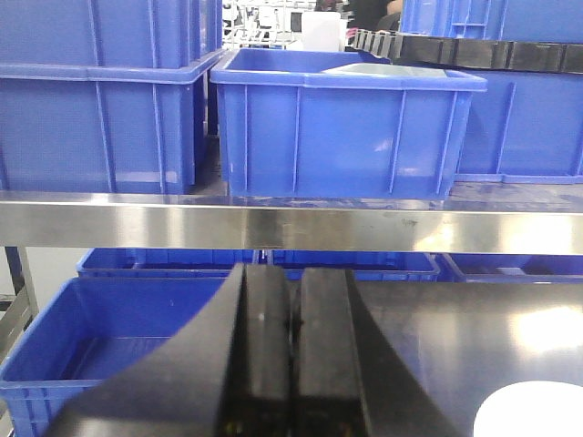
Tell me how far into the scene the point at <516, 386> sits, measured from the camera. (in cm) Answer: Around 41.1 cm
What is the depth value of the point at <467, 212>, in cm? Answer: Around 56.9 cm
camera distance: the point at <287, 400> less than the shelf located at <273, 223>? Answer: Yes
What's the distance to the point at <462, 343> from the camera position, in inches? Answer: Around 19.7 in
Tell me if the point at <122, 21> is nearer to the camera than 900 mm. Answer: Yes
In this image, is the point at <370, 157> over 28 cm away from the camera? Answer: Yes
